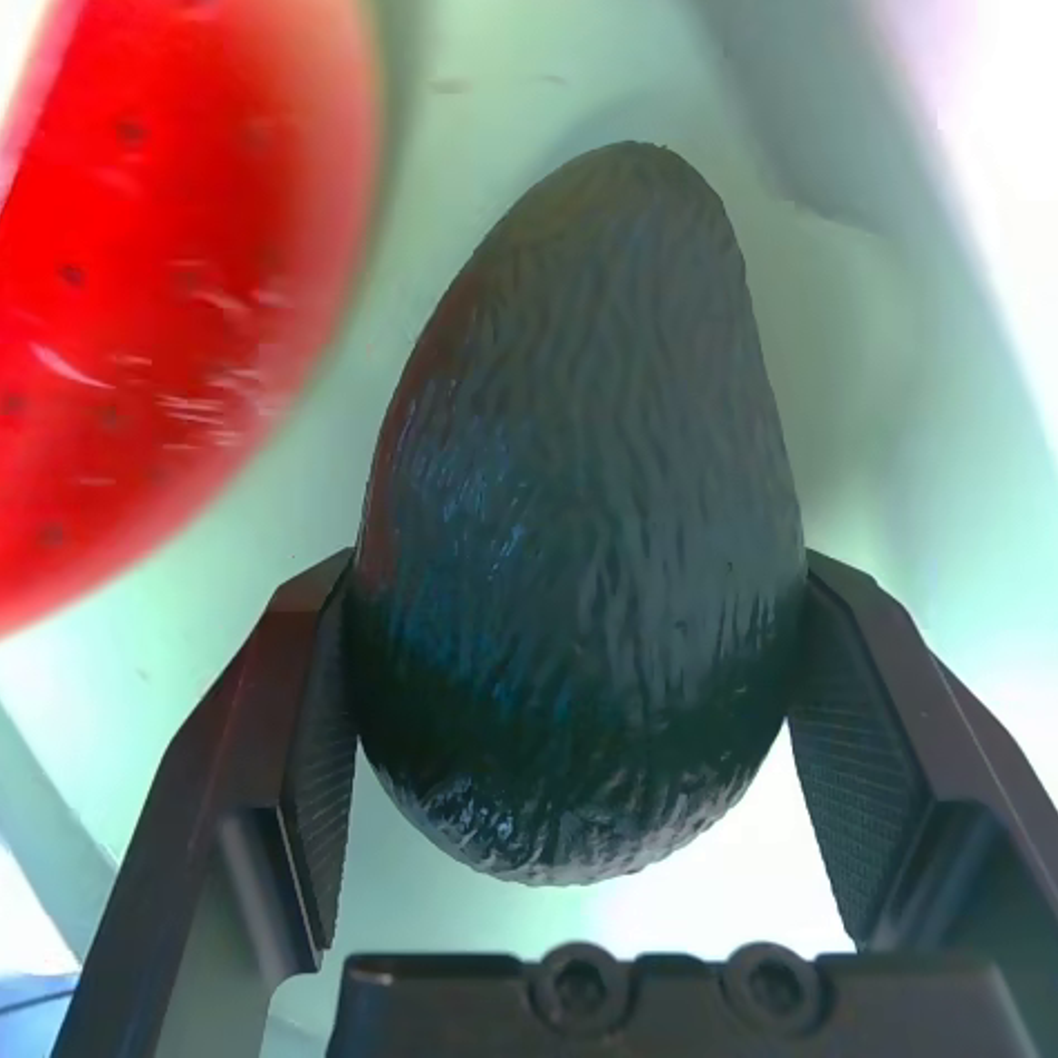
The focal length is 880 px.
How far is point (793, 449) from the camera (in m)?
0.132
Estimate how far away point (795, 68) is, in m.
0.123
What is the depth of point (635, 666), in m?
0.087
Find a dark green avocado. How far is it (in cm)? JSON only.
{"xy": [576, 588], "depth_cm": 8.6}
